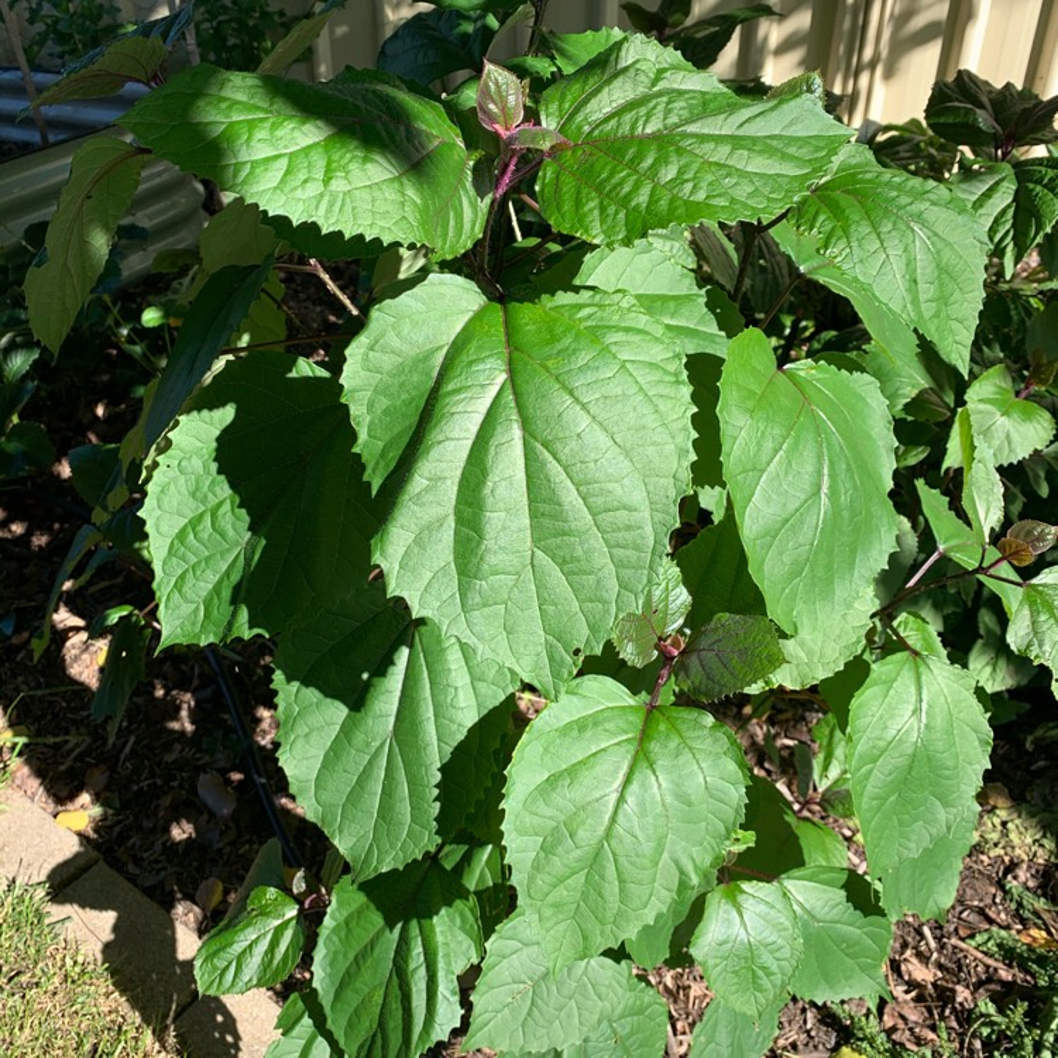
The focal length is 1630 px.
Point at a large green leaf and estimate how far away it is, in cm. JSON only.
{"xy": [521, 461], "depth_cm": 85.5}
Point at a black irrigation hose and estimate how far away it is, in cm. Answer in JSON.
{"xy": [253, 756], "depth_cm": 146.7}
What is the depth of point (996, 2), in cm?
195.0
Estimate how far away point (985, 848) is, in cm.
146.0
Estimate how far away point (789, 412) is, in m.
0.952
